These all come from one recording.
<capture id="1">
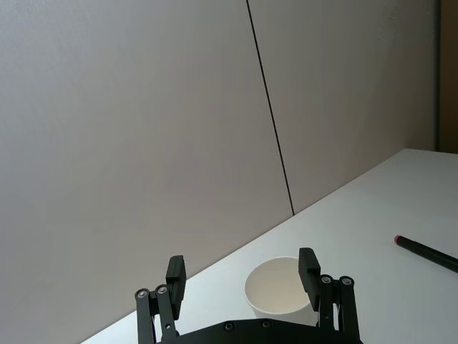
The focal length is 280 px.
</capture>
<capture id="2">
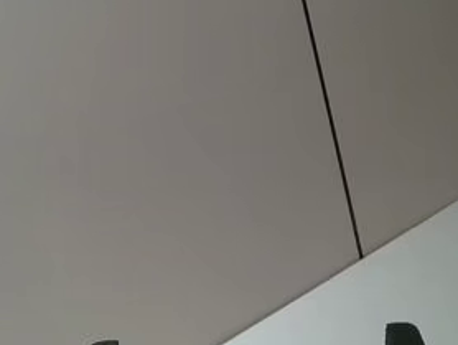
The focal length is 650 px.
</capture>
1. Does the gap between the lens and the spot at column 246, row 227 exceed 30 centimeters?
Yes
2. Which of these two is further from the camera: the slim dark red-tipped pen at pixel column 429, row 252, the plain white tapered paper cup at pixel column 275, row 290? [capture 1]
The slim dark red-tipped pen
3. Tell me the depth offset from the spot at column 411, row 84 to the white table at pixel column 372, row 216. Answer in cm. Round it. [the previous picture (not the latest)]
-19 centimeters
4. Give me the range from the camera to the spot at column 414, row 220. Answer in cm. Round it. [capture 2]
66 centimeters
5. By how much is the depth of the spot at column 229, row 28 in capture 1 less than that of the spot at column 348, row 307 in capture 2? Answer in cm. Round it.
9 centimeters
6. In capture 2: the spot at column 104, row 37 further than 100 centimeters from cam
No
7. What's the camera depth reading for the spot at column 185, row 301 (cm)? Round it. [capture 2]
55 centimeters
